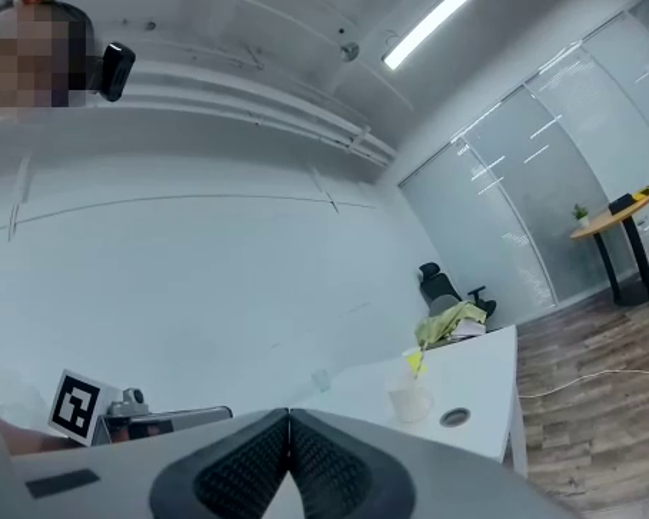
### Could you estimate how far the spot at pixel x=266, y=173 is from the camera? Answer in feet.
The estimated depth of the spot at pixel x=266, y=173 from the camera is 5.8 ft.

### How far away does the spot at pixel x=303, y=122 sit from the point where this was shot? Answer in feet.
The camera sees the spot at pixel x=303, y=122 at a depth of 5.8 ft.

### From the viewpoint of this shot, is the spot at pixel x=209, y=260 under 7 ft away? (yes/no)
yes

### So how far away from us is the spot at pixel x=348, y=290 in this picture? Answer in feet.
The estimated depth of the spot at pixel x=348, y=290 from the camera is 5.3 ft.

